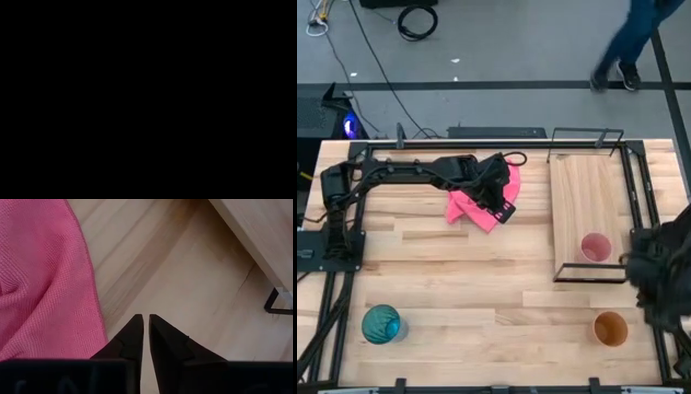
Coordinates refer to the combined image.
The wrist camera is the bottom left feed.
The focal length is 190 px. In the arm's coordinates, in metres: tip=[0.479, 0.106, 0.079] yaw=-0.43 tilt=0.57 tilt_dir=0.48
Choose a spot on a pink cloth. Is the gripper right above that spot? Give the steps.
Pink cloth: pixel (9, 273)
Spot straight below the gripper: (110, 318)
Offset right in the picture ≈ -0.083 m
Offset up in the picture ≈ 0.034 m
Picture right, in the arm's axes = (cos(yaw), sin(yaw)) = (cos(-0.43), sin(-0.43)) = (0.909, -0.417)
Picture up, in the arm's axes = (-sin(yaw), cos(yaw)) = (0.417, 0.909)
Move = offset right × picture right + offset up × picture up = -0.083 × (0.909, -0.417) + 0.034 × (0.417, 0.909) = (-0.061, 0.066) m
Target = tip + move = (0.479, 0.106) + (-0.061, 0.066) = (0.418, 0.172) m
Distance to move = √((-0.061)² + 0.066²) = 0.090 m
Lined up (within 0.02 m)? 0.090 ≥ 0.02, so no
